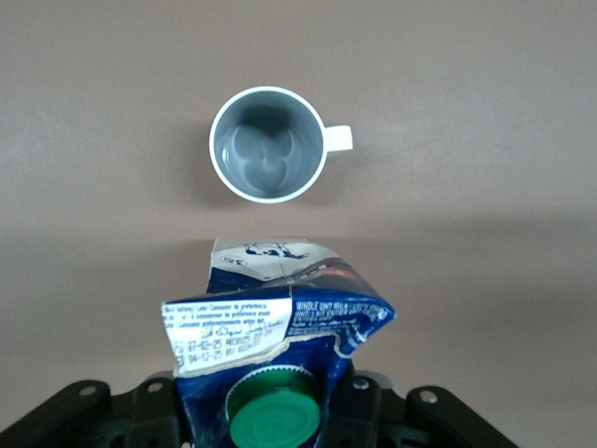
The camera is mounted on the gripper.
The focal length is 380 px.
camera depth of the green cap at (x=271, y=422) = 11.4 centimetres.
depth to the spot at (x=505, y=326) = 40.5 centimetres.
lens-to-spot at (x=65, y=94) distance = 33.0 centimetres.
measured depth of the spot at (x=72, y=200) = 34.0 centimetres.
direct distance the spot at (x=72, y=200)–the spot at (x=505, y=326) = 45.5 centimetres.
the spot at (x=331, y=59) depth = 35.4 centimetres.
the spot at (x=556, y=123) depth estimate = 38.8 centimetres.
